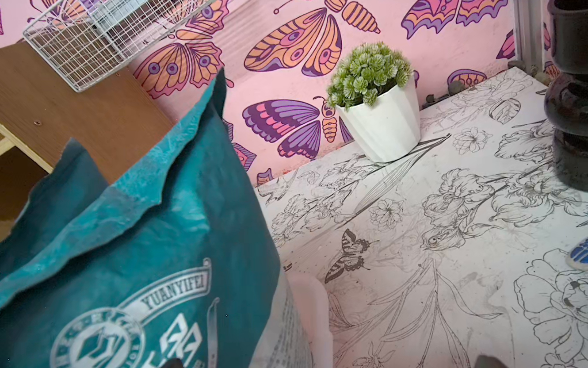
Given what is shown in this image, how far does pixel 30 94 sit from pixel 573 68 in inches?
23.58

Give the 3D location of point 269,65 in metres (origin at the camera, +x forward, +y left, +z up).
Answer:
(0.616, 0.043, 0.215)

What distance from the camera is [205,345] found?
0.369 ft

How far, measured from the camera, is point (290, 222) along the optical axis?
55.4 centimetres

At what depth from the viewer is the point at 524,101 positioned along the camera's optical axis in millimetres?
447

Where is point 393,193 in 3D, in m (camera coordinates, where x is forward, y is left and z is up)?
(0.458, -0.160, -0.015)

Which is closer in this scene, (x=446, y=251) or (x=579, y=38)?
(x=579, y=38)

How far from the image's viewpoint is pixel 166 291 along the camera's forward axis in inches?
4.31

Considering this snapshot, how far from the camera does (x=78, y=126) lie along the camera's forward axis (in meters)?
0.464

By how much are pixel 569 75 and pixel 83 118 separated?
60.5 centimetres

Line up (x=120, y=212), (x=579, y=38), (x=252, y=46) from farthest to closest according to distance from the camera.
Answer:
(x=252, y=46)
(x=579, y=38)
(x=120, y=212)

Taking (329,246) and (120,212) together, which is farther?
(329,246)

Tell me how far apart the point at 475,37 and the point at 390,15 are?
0.560ft

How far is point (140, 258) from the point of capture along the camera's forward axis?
0.374ft

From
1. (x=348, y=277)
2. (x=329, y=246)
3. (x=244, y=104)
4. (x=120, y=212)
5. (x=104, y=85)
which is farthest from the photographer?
(x=244, y=104)

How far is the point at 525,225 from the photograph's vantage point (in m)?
0.302

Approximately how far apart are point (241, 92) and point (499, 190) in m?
0.507

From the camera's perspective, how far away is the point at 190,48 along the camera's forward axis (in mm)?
611

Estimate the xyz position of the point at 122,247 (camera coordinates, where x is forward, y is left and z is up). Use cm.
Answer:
(11.5, 6.1, -2.2)

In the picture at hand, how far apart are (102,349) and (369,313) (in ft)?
0.944

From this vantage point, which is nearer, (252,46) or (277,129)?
(252,46)

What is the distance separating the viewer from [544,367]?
0.681 ft

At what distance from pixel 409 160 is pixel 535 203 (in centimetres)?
20.8
